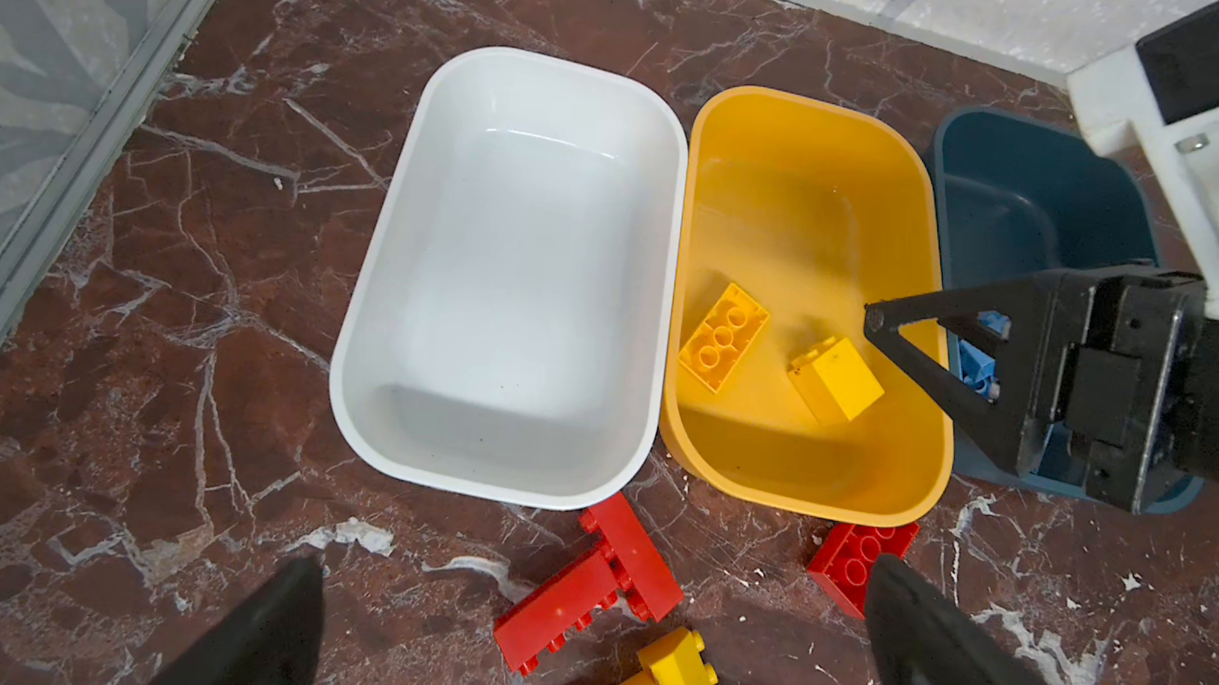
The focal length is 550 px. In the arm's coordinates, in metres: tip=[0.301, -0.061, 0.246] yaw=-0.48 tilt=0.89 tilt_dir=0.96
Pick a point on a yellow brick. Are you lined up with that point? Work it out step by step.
Yellow brick: at (686, 680)
Spot straight below the gripper: (516, 555)
Gap right in the image: about 0.085 m
Gap up in the image: about -0.053 m
Image right, in the arm's axes = (cos(yaw), sin(yaw)) = (cos(-0.48), sin(-0.48)) = (0.887, -0.462)
Image up, in the arm's axes = (-sin(yaw), cos(yaw)) = (0.462, 0.887)
Move = gap right * image right + gap up * image up = 0.085 * (0.887, -0.462) + (-0.053) * (0.462, 0.887) = (0.051, -0.086) m
Target = tip + move = (0.301, -0.061) + (0.051, -0.086) = (0.352, -0.147) m
Length of the move = sqrt(0.051^2 + (-0.086)^2) = 0.100 m
Lined up (within 0.02 m)? 0.100 >= 0.02, so no
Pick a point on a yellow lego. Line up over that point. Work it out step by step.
Yellow lego: at (834, 379)
Spot straight below the gripper: (516, 555)
Gap right in the image: about 0.187 m
Gap up in the image: about 0.091 m
Image right, in the arm's axes = (cos(yaw), sin(yaw)) = (cos(-0.48), sin(-0.48)) = (0.887, -0.462)
Image up, in the arm's axes = (-sin(yaw), cos(yaw)) = (0.462, 0.887)
Move = gap right * image right + gap up * image up = 0.187 * (0.887, -0.462) + 0.091 * (0.462, 0.887) = (0.208, -0.006) m
Target = tip + move = (0.301, -0.061) + (0.208, -0.006) = (0.509, -0.067) m
Length of the move = sqrt(0.208^2 + (-0.006)^2) = 0.208 m
Already lined up (within 0.02 m)? 0.208 >= 0.02, so no
